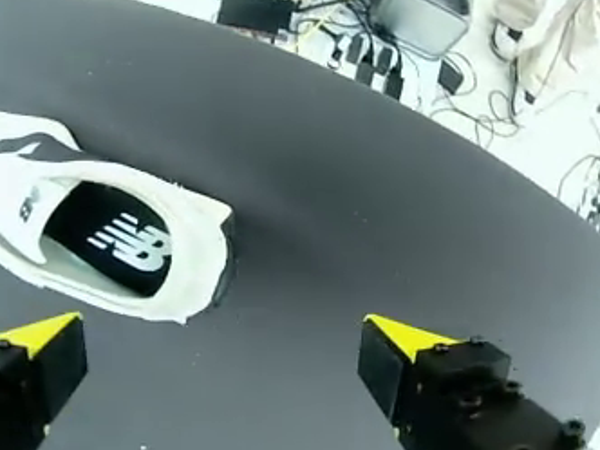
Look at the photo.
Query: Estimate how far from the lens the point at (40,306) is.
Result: The depth is 255 millimetres.
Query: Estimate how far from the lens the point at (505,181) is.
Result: The depth is 307 millimetres.
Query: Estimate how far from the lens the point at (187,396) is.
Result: The depth is 269 millimetres.
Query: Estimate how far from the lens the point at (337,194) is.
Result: The depth is 286 millimetres.
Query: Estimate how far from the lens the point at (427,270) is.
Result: The depth is 294 millimetres.
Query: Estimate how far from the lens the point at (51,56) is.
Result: The depth is 257 millimetres.
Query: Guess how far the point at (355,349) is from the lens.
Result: Around 285 millimetres.
